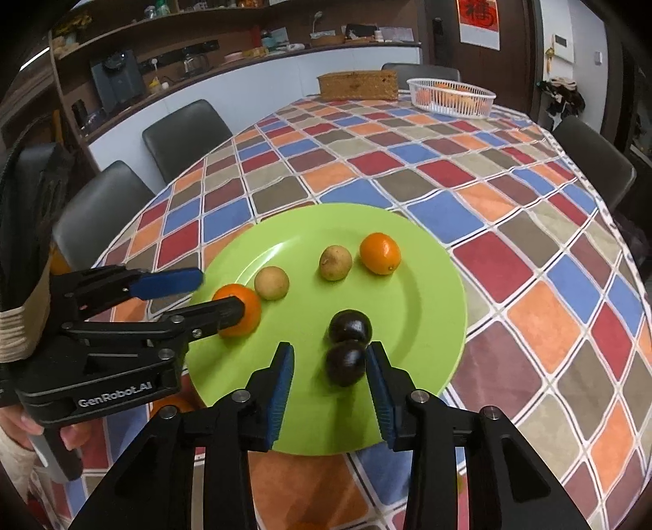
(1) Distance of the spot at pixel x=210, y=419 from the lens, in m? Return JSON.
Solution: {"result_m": 0.069}
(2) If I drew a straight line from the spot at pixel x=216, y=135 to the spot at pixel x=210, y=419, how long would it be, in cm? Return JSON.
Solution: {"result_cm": 114.8}
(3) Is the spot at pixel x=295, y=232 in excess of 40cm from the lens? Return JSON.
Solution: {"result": false}
